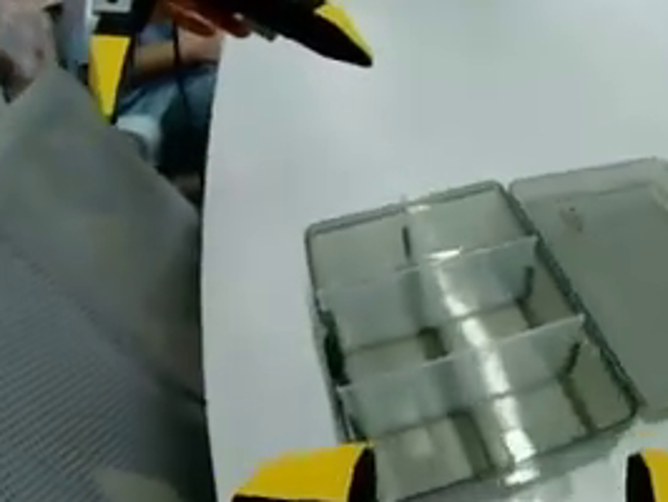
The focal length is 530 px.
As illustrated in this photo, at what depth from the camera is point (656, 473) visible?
0.262ft

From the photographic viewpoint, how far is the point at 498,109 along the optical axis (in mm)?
419

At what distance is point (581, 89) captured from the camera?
0.42 metres

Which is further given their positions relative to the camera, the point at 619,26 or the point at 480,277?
the point at 619,26

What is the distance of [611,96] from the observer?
0.41 metres

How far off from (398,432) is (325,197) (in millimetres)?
188

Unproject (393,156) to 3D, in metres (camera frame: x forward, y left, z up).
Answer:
(0.400, -0.044, 0.072)

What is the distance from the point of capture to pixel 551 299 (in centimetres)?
25.0

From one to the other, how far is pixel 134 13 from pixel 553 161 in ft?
0.97

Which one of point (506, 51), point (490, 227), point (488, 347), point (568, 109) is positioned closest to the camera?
point (488, 347)

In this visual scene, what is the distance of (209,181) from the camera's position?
0.43m

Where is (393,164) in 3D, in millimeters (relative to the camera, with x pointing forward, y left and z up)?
(392, -43, 64)

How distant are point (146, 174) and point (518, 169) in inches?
10.62

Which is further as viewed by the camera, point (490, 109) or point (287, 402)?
point (490, 109)

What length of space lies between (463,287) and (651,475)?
191mm

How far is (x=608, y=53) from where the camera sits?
0.46 metres

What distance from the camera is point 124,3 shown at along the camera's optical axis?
232 millimetres
